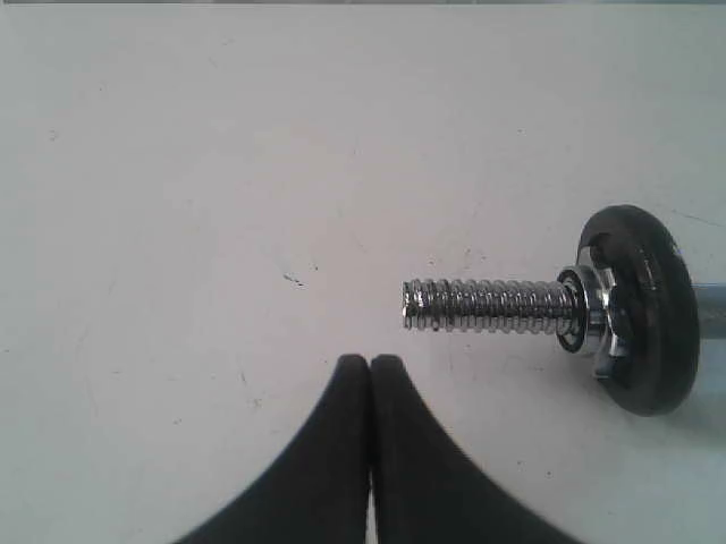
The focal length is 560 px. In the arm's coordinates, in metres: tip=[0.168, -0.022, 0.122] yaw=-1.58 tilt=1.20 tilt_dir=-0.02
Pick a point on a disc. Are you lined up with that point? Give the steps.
Disc: at (641, 306)
Spot straight below the gripper: below the image
Offset right in the image ≈ 0.112 m
Offset up in the image ≈ 0.083 m
Image right, in the arm's axes = (cos(yaw), sin(yaw)) = (cos(-1.58), sin(-1.58)) = (-0.009, -1.000)
Image up, in the arm's axes = (-sin(yaw), cos(yaw)) = (1.000, -0.009)
Move = offset right × image right + offset up × image up = 0.112 × (-0.009, -1.000) + 0.083 × (1.000, -0.009) = (0.082, -0.113) m
Target = tip + move = (0.168, -0.022) + (0.082, -0.113) = (0.250, -0.135) m
Length of the move = √(0.082² + (-0.113)²) = 0.140 m
Lined up (within 0.02 m)? 0.140 ≥ 0.02, so no
